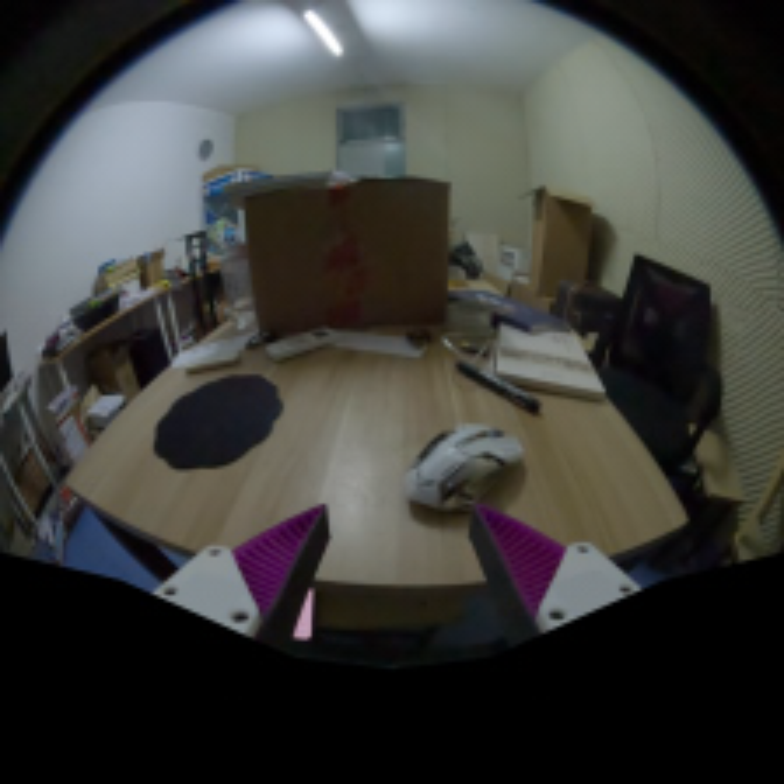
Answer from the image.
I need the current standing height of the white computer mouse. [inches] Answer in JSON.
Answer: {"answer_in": 1.8}
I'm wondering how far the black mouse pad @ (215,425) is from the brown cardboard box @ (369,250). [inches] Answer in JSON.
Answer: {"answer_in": 16.6}
